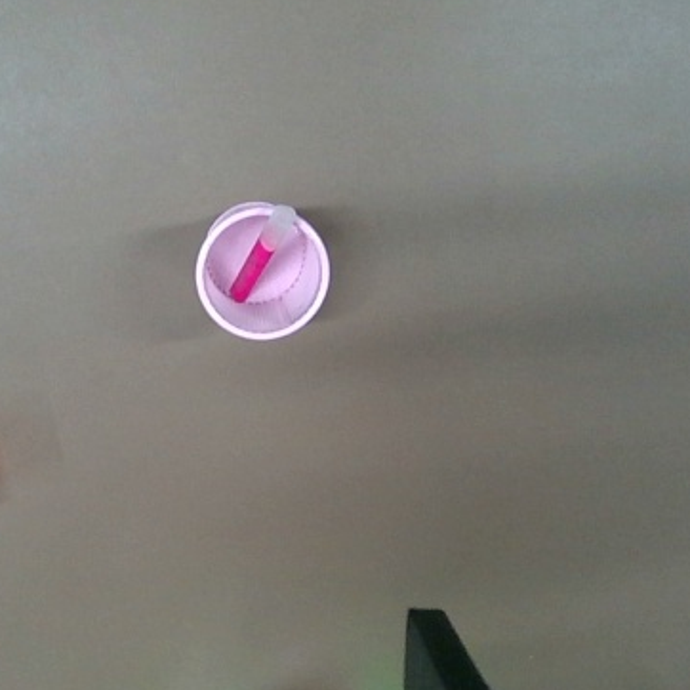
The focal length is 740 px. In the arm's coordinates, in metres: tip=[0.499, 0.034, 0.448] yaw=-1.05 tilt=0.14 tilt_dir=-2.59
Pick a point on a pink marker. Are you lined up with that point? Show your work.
Pink marker: at (279, 227)
Spot straight below the gripper: (220, 326)
Offset right in the picture ≈ 0.043 m
Offset up in the picture ≈ 0.081 m
Picture right, in the arm's axes = (cos(yaw), sin(yaw)) = (cos(-1.05), sin(-1.05)) = (0.498, -0.867)
Picture up, in the arm's axes = (-sin(yaw), cos(yaw)) = (0.867, 0.498)
Move = offset right × picture right + offset up × picture up = 0.043 × (0.498, -0.867) + 0.081 × (0.867, 0.498) = (0.092, 0.003) m
New position = tip + move = (0.499, 0.034) + (0.092, 0.003) = (0.591, 0.037) m
Length of the move = √(0.092² + 0.003²) = 0.092 m
Lined up (within 0.02 m)? 0.092 ≥ 0.02, so no
